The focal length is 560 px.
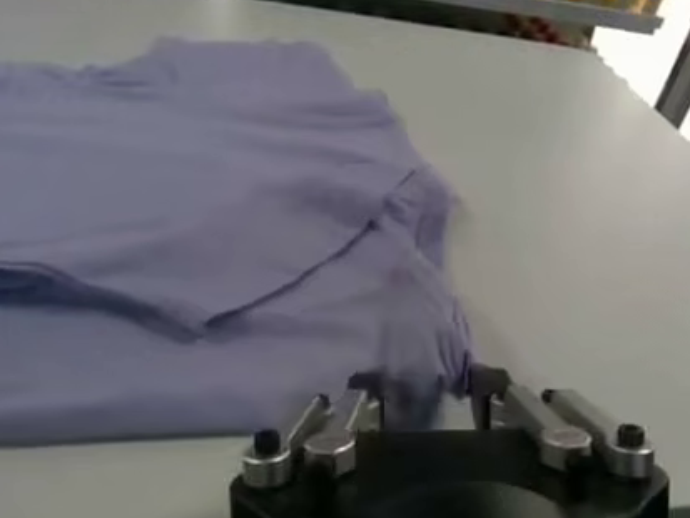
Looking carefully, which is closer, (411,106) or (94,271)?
(94,271)

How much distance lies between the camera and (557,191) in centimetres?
39.7

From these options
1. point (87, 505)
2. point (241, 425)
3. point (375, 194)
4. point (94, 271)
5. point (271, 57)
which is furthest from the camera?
point (271, 57)

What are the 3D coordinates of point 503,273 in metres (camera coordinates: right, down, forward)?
(0.094, 0.008, 0.318)

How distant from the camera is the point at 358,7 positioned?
1316mm

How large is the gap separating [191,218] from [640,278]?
0.882 feet

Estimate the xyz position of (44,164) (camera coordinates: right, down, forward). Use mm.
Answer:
(-167, -53, 333)

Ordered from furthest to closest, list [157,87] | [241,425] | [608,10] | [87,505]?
[608,10], [157,87], [241,425], [87,505]

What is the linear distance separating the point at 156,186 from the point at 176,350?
0.12 m

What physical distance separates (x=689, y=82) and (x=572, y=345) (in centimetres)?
106.3

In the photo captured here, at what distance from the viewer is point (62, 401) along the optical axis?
0.22 m

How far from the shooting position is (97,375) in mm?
231

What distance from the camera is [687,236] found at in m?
0.37

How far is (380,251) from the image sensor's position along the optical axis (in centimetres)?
30.0

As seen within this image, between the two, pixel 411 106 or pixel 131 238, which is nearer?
pixel 131 238

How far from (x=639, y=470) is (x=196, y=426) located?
0.516 feet

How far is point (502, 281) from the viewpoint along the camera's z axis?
0.31m

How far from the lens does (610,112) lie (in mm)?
526

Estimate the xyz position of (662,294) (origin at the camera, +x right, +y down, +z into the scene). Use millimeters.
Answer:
(195, 22, 318)

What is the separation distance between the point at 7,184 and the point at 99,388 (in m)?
0.15

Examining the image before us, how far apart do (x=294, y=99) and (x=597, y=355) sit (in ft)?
0.93

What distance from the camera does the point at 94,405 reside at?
0.22 meters

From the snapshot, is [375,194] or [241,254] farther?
[375,194]
